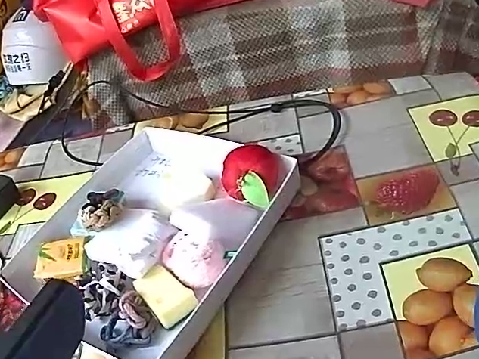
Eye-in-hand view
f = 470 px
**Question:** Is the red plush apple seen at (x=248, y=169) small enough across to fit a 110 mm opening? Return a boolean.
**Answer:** True

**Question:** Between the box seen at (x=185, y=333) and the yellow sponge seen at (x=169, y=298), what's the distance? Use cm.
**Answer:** Somewhere around 4.5 cm.

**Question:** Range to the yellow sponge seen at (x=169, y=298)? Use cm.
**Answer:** Its depth is about 42.8 cm.

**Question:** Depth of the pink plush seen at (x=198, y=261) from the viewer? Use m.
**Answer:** Somewhere near 0.445 m.

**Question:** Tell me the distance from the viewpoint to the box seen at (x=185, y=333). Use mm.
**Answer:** 396 mm or so.

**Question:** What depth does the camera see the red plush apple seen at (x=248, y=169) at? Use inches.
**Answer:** I'd estimate 20.7 in.

